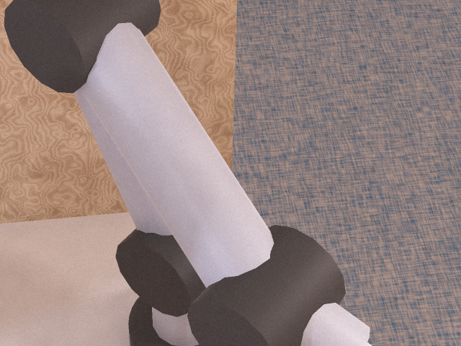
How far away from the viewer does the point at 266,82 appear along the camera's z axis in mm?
2491

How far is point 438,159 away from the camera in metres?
2.338

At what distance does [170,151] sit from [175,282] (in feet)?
0.482

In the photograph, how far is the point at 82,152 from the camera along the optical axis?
1088 mm

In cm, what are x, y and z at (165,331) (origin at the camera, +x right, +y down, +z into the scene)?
(-5.7, 13.9, 99.6)

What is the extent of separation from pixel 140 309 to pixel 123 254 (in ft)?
0.372

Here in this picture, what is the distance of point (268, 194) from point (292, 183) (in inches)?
2.30

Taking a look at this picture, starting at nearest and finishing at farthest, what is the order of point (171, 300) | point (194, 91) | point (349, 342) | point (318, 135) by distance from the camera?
point (349, 342) < point (171, 300) < point (194, 91) < point (318, 135)

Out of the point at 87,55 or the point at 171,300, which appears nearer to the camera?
the point at 87,55

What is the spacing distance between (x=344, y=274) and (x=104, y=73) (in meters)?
1.373

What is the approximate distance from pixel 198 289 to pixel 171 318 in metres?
0.074

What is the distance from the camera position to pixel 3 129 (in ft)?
3.451

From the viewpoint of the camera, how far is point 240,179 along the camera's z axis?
228.9cm

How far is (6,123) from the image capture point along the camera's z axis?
1.047 m

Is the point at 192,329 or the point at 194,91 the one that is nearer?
the point at 192,329

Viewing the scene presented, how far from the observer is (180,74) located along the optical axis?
1033 mm

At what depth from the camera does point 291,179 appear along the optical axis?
229.0 centimetres

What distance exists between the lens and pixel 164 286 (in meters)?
0.922

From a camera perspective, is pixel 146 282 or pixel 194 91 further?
pixel 194 91

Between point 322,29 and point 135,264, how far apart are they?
1.765 meters

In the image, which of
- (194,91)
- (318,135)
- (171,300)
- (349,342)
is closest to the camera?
(349,342)

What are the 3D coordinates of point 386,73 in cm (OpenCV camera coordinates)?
(34.6, -22.0, 251.9)

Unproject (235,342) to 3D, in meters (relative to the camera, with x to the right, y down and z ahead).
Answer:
(0.003, 0.118, 0.790)
